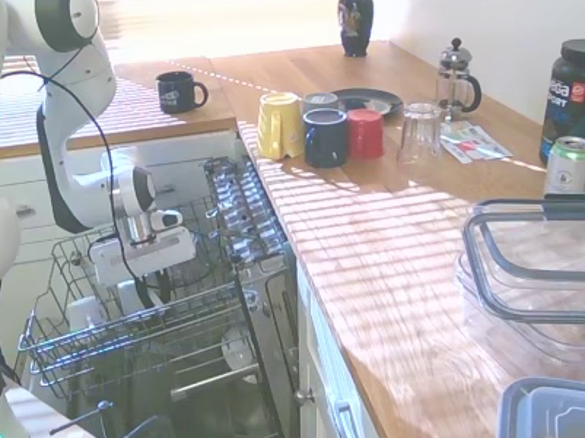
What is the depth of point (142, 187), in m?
1.015
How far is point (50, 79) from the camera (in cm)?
87.9
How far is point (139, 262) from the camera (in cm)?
112.4
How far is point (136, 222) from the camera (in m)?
1.099
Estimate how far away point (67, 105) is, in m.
0.880
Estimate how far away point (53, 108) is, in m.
0.891
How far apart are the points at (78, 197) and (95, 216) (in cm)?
4.6
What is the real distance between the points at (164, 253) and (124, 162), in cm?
21.7
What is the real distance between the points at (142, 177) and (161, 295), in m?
0.276
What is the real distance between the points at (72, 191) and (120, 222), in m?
0.142
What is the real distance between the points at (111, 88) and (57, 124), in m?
0.104
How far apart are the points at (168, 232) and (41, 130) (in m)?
0.352
